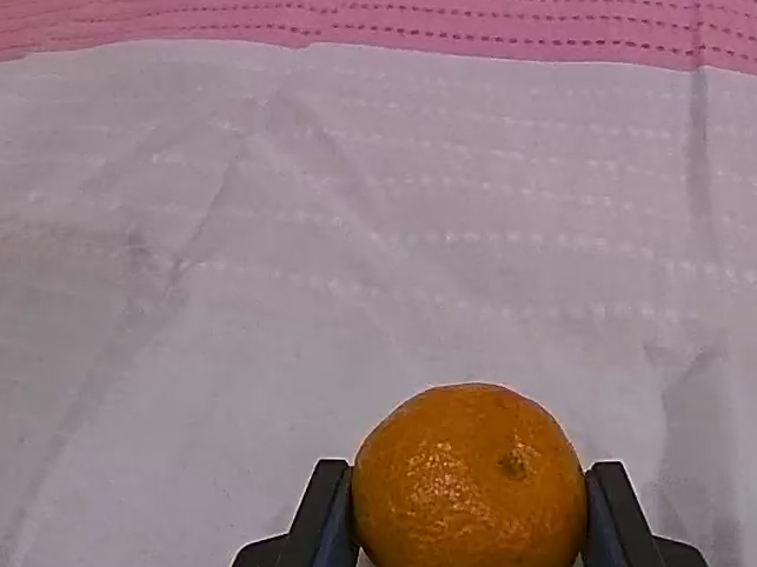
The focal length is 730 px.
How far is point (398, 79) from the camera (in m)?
0.248
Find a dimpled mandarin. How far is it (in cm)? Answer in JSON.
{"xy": [469, 499], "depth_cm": 10.2}
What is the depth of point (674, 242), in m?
0.186
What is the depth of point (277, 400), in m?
0.159
